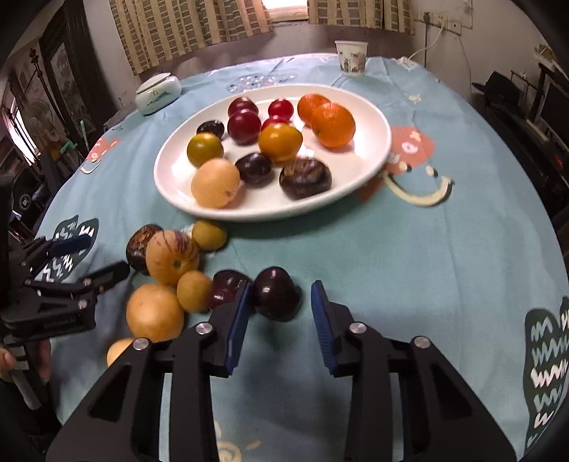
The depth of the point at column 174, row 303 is 0.128 m.
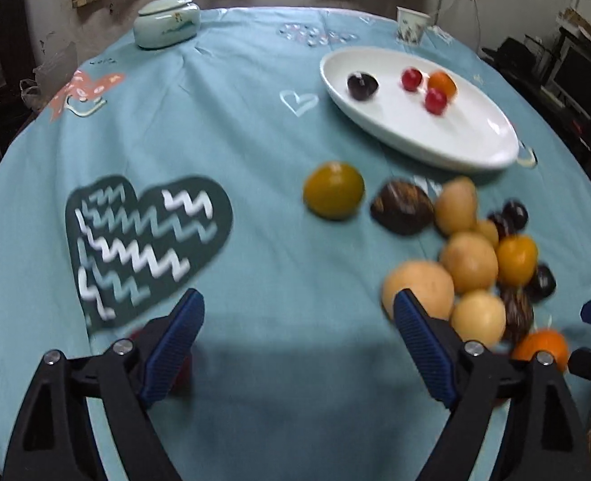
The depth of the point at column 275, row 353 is 0.144 m.
